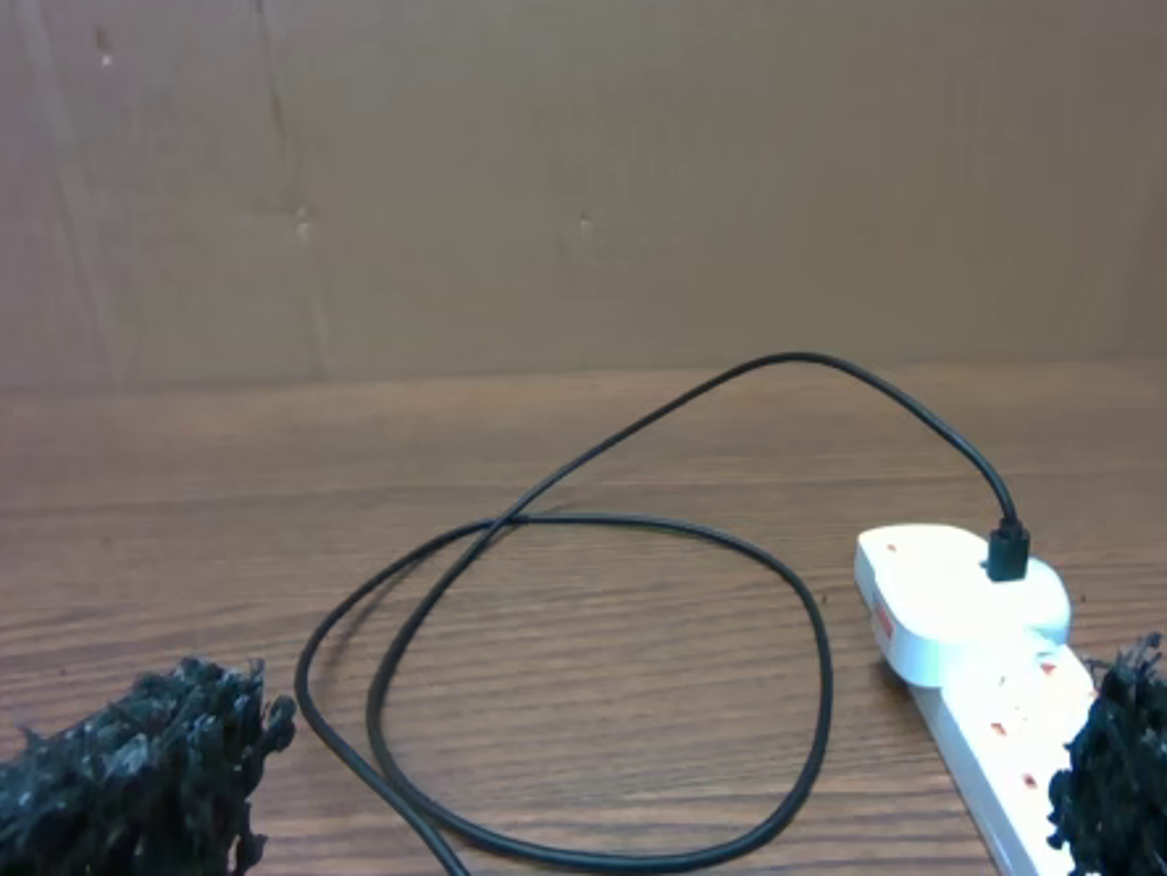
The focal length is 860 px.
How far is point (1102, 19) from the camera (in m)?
0.570
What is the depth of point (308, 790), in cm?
30.3
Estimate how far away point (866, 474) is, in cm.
50.6
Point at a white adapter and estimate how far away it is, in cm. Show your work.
Position in the image: (968, 630)
Opposite edges: (925, 718), (1078, 662)
Apparent span = sqrt((1078 - 925)**2 + (718 - 662)**2) = 163 px
Real span ~ 6.2 cm
Distance from the camera = focal length * real span / apparent span = 860 * 6.2 / 163 = 32.7 cm
